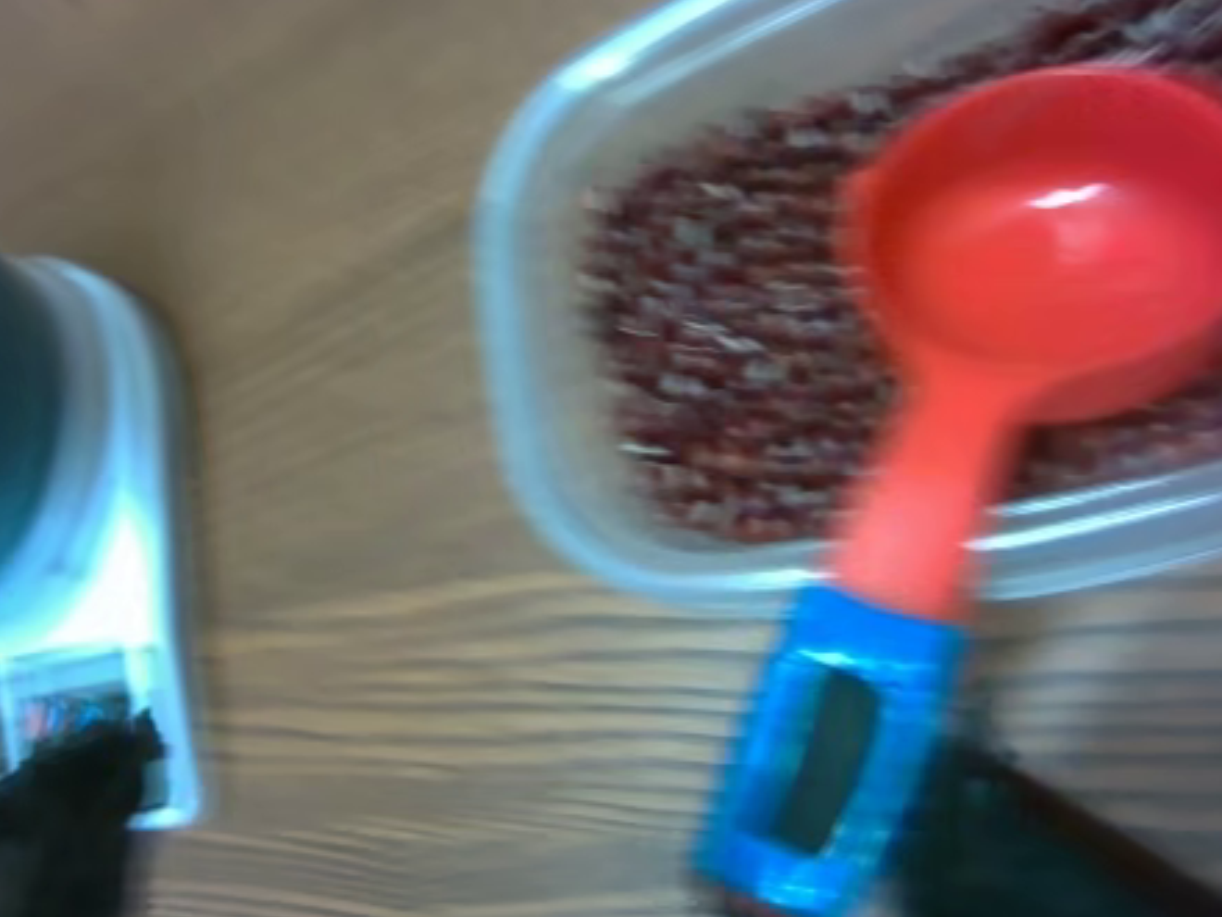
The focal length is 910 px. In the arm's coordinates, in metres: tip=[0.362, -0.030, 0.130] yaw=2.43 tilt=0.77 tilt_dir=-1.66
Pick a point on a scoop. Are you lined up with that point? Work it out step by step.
Scoop: pixel (1081, 220)
Spot straight below the gripper: (828, 672)
Offset right in the picture ≈ 0.060 m
Offset up in the picture ≈ 0.086 m
Picture right, in the arm's axes = (cos(yaw), sin(yaw)) = (cos(2.43), sin(2.43)) = (-0.757, 0.653)
Picture up, in the arm's axes = (-sin(yaw), cos(yaw)) = (-0.653, -0.757)
Move = offset right × picture right + offset up × picture up = 0.060 × (-0.757, 0.653) + 0.086 × (-0.653, -0.757) = (-0.102, -0.026) m
New position = tip + move = (0.362, -0.030) + (-0.102, -0.026) = (0.260, -0.056) m
Distance to move = √((-0.102)² + (-0.026)²) = 0.105 m
Lined up (within 0.02 m)? 0.105 ≥ 0.02, so no
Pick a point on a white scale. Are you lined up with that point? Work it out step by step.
White scale: pixel (51, 651)
Spot straight below the gripper: (828, 672)
Offset right in the picture ≈ -0.272 m
Offset up in the picture ≈ -0.003 m
Picture right, in the arm's axes = (cos(yaw), sin(yaw)) = (cos(2.43), sin(2.43)) = (-0.757, 0.653)
Picture up, in the arm's axes = (-sin(yaw), cos(yaw)) = (-0.653, -0.757)
Move = offset right × picture right + offset up × picture up = -0.272 × (-0.757, 0.653) + (-0.003) × (-0.653, -0.757) = (0.208, -0.175) m
New position = tip + move = (0.362, -0.030) + (0.208, -0.175) = (0.570, -0.205) m
Distance to move = √(0.208² + (-0.175)²) = 0.272 m
Lined up (within 0.02 m)? 0.272 ≥ 0.02, so no
